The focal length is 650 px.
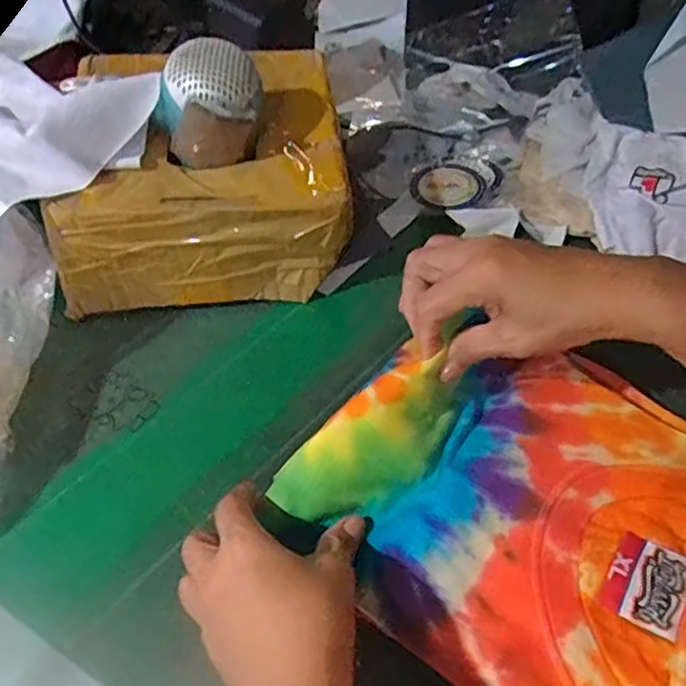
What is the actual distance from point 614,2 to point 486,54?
0.454 feet

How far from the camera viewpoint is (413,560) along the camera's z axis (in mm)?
362

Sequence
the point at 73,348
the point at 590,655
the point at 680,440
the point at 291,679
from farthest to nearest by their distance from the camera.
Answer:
the point at 73,348
the point at 680,440
the point at 590,655
the point at 291,679

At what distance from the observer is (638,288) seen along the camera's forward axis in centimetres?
33.5

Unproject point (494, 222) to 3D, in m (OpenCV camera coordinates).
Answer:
(0.138, -0.109, 0.587)

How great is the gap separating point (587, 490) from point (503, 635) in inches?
4.08

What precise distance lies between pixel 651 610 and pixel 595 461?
0.091m

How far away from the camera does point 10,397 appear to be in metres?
0.454

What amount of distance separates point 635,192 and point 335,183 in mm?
266

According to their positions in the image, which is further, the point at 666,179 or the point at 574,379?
the point at 666,179

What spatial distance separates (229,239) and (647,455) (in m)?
0.318

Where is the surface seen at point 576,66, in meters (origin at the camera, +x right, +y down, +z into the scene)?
(0.239, -0.283, 0.661)

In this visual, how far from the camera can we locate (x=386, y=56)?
793 mm

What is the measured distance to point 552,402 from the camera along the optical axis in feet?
1.401

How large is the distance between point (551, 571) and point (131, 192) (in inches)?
14.55

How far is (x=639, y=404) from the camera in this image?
44.5 centimetres

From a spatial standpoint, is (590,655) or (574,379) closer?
(590,655)

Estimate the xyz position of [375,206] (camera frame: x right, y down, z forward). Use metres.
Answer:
(0.032, -0.131, 0.621)

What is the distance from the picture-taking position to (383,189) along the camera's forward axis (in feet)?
2.094

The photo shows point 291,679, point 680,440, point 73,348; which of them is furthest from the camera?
point 73,348

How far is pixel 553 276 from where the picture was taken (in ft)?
1.119

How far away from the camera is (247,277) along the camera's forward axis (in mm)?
517

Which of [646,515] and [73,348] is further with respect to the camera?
[73,348]
